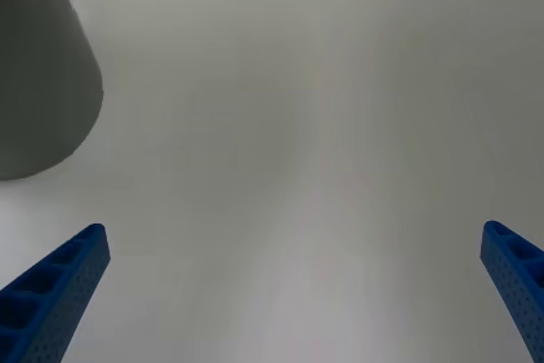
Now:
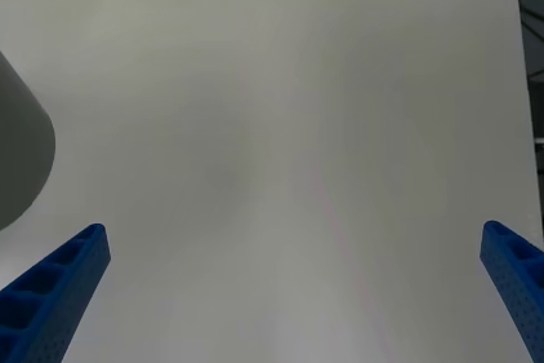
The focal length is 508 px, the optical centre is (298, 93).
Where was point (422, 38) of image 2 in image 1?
[476, 32]
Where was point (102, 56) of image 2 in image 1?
[154, 9]
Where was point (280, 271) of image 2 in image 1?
[318, 247]
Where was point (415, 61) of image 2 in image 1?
[467, 55]
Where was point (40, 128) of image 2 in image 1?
[92, 76]
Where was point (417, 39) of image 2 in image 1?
[470, 33]
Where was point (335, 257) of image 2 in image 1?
[373, 239]
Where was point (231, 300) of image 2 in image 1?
[268, 268]
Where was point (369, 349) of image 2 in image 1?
[398, 331]
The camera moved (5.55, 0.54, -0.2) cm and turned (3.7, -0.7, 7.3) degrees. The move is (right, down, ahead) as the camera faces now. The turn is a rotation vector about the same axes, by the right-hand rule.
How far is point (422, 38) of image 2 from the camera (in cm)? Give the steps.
In image 1: (476, 32)
Lens distortion: small
With the camera's turn undone = (476, 32) rotated by (-3.7, 0.7, -7.3) degrees = (475, 42)
Parallax in x = 475 - 422 = 53 px
Pixels from centre = 475 - 298 = 177 px
Depth = (focal length * move right - pixels from centre * move ahead) / parallax = (508 * 5.55 - 177 * (-0.2)) / 53 = (2819.4 - (-35.4)) / 53 = 2854.8 / 53 = 53.9 cm
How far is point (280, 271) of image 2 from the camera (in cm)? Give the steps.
In image 1: (318, 247)
Lens distortion: small
With the camera's turn undone = (318, 247) rotated by (-3.7, 0.7, -7.3) degrees = (347, 279)
Parallax in x = 347 - 280 = 67 px
Pixels from centre = 347 - 298 = 49 px
Depth = (focal length * move right - pixels from centre * move ahead) / parallax = (508 * 5.55 - 49 * (-0.2)) / 67 = (2819.4 - (-9.8)) / 67 = 2829.2 / 67 = 42.2 cm
